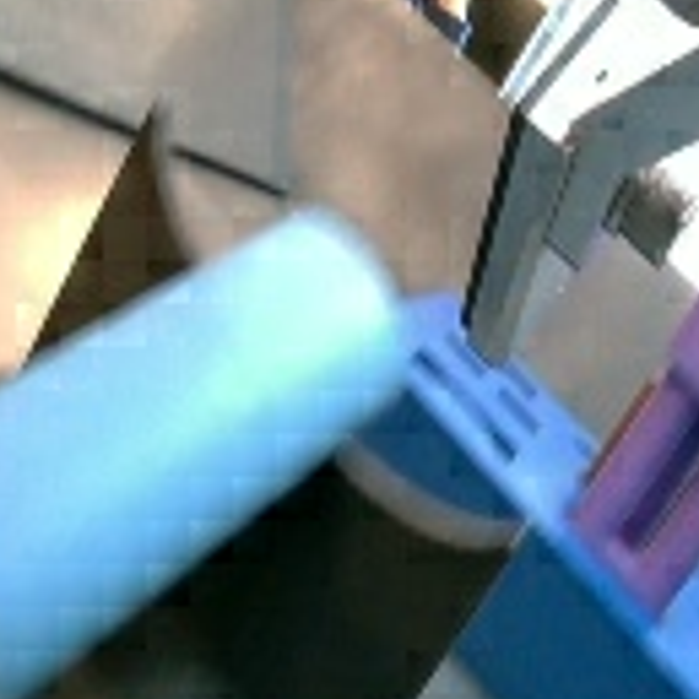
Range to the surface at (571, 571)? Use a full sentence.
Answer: The depth of the surface at (571, 571) is 31.0 cm.
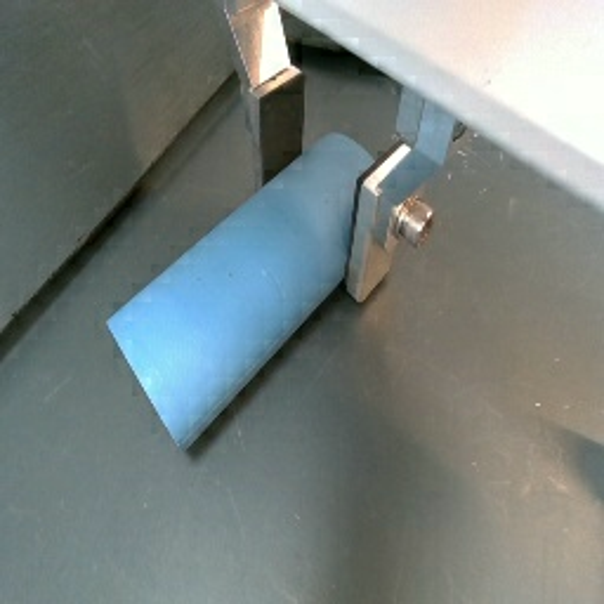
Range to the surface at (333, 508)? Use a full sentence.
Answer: The depth of the surface at (333, 508) is 10.7 cm.
